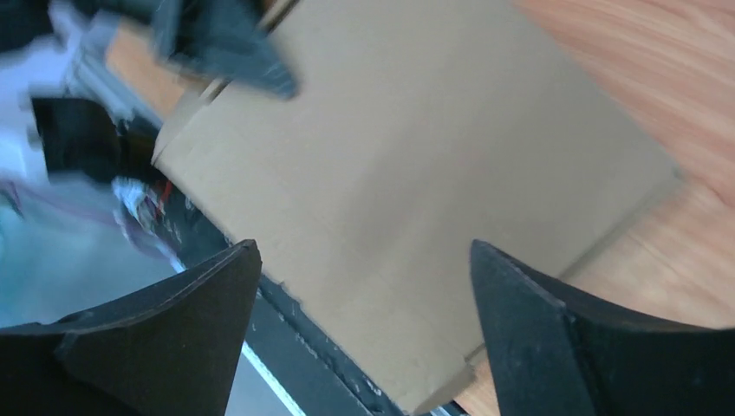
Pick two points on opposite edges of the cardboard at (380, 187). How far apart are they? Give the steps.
True size ≈ 22.6 cm
Edge pixels: (284, 284), (539, 29)
Apparent size = √((539 − 284)² + (284 − 29)²) = 361 px
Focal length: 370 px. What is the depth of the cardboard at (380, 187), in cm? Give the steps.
Distance = focal length × true size ÷ apparent size = 370 × 22.6 ÷ 361 = 23.2 cm
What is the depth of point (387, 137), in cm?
23.2
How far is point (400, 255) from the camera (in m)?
0.23
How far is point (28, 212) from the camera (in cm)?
60.3
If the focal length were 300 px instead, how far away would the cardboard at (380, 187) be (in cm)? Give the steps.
Distance = focal length × true size ÷ apparent size = 300 × 22.6 ÷ 361 = 18.8 cm
